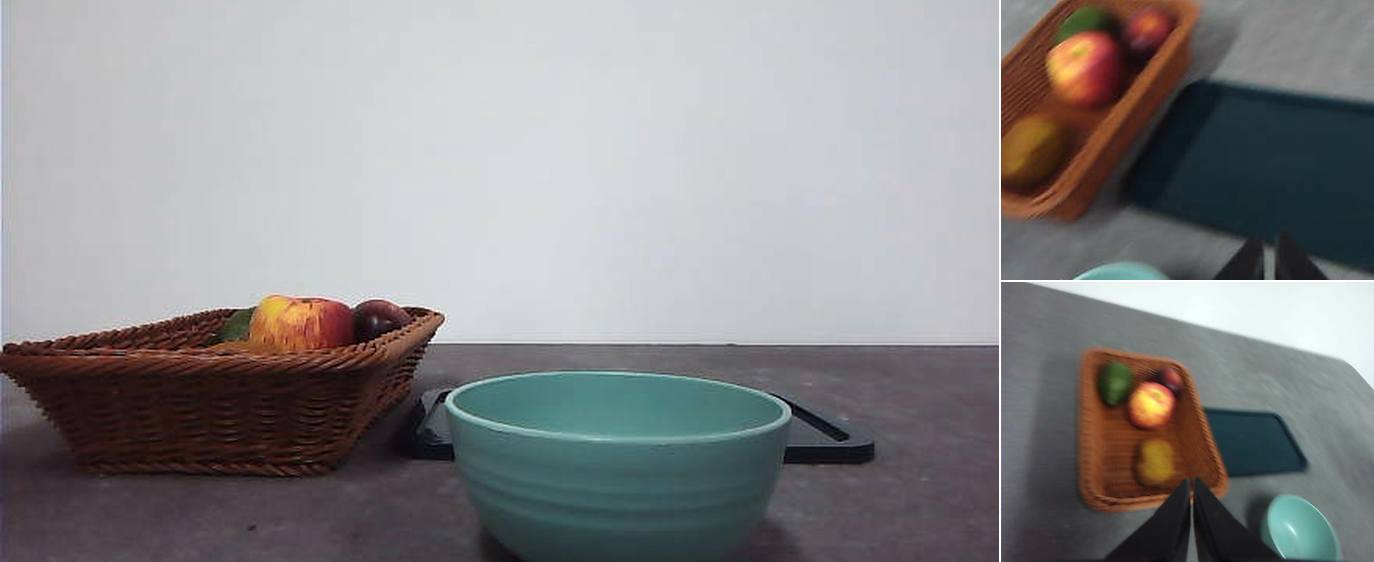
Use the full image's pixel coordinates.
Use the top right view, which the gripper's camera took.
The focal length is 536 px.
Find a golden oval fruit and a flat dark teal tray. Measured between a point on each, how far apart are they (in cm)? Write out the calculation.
Golden oval fruit: pixel (1027, 150), depth ≈ 48.8 cm
Flat dark teal tray: pixel (1292, 167), depth ≈ 46.9 cm
Gap across the image ≈ 23.9 cm
Depth gap = 48.8 - 46.9 = 1.9 cm
Total distance = √(gap across the image² + depth gap²) = √(23.9² + 1.9²) = 24.0 cm
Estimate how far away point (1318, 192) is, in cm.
44.5
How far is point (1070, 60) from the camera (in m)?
0.525
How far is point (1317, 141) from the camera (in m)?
0.482
